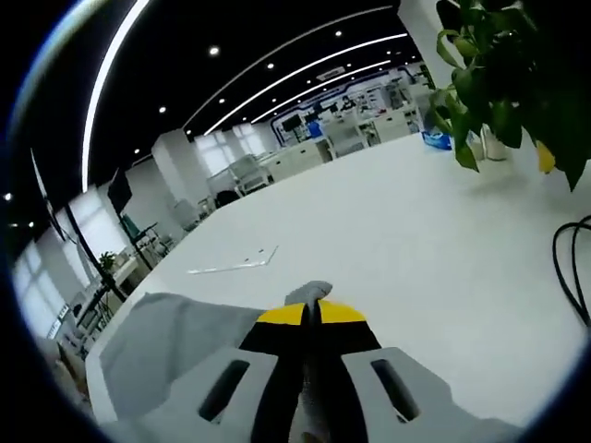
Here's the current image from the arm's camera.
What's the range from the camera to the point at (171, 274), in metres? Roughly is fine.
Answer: About 0.51 m.
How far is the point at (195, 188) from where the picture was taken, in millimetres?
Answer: About 3996 mm.
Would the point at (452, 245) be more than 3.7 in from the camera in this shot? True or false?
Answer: True.
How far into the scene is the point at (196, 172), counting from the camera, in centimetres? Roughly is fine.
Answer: About 413 cm.
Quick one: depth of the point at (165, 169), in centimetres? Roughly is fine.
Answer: About 368 cm.
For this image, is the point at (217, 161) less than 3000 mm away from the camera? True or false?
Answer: False.
